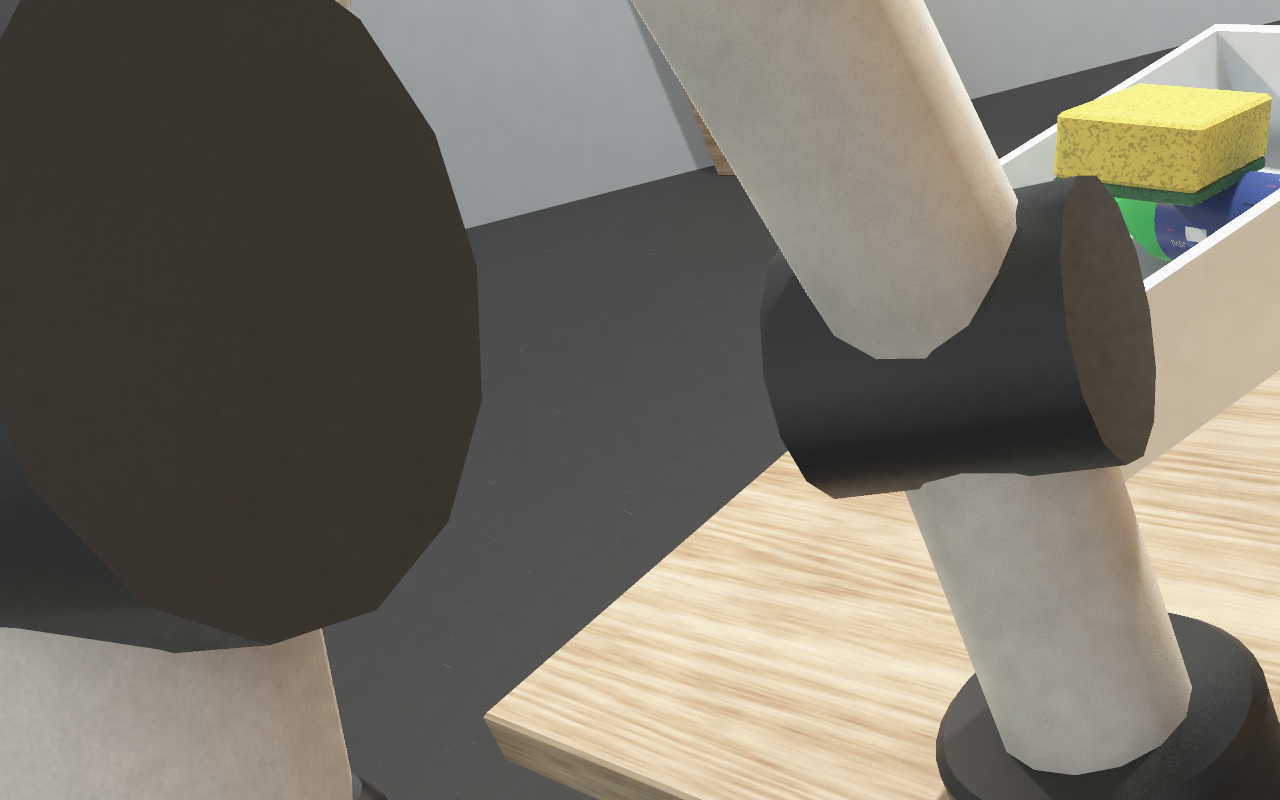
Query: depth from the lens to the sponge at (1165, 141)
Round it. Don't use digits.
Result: Thirty-two inches.
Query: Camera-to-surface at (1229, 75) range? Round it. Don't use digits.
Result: Thirty-nine inches.
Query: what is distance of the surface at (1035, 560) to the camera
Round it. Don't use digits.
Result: Twenty-one inches.
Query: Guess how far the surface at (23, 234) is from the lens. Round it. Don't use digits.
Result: Seven inches.
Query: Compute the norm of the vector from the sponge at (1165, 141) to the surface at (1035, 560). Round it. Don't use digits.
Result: Fourteen inches.
